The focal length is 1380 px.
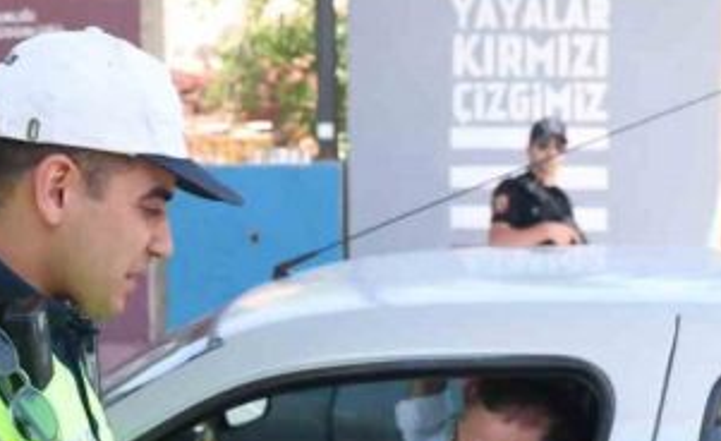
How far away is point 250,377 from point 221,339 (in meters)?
0.17

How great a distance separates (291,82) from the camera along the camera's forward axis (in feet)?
68.6

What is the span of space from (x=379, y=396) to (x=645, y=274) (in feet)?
2.28

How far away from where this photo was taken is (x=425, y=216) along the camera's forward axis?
746 centimetres

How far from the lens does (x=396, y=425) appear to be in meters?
2.91

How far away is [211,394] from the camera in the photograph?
6.82 ft

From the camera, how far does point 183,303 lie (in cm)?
776

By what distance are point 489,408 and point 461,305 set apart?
22 centimetres

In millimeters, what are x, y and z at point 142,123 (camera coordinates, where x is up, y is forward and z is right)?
(113, 1651, -256)

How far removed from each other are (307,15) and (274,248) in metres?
15.4

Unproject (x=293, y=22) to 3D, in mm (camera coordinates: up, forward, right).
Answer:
(3137, 22304, -1056)

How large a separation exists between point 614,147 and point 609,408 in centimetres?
546

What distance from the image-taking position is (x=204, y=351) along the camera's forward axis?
7.20ft

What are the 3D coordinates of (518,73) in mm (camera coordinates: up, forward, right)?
(795, 7486, 857)

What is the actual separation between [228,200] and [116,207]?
0.96 feet

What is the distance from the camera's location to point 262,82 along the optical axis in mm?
21625

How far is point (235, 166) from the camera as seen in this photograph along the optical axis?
764 cm

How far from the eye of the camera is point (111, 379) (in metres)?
2.49
